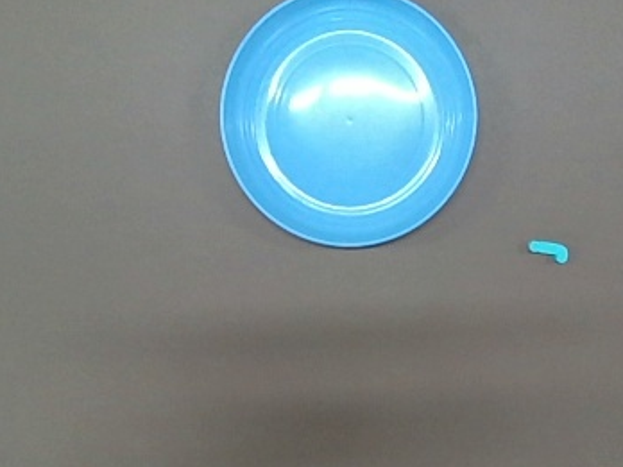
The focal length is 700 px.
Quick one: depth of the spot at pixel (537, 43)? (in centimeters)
Around 54.6 cm.
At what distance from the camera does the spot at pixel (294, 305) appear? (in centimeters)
Around 57.7 cm.
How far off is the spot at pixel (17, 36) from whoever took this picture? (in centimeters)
Around 57.4 cm.
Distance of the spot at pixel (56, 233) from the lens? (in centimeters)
Around 58.6 cm.
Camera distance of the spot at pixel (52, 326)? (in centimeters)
Around 59.3 cm.
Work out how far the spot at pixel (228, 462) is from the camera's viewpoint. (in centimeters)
Around 59.2 cm.
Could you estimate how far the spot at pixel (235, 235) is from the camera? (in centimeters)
Around 57.5 cm.
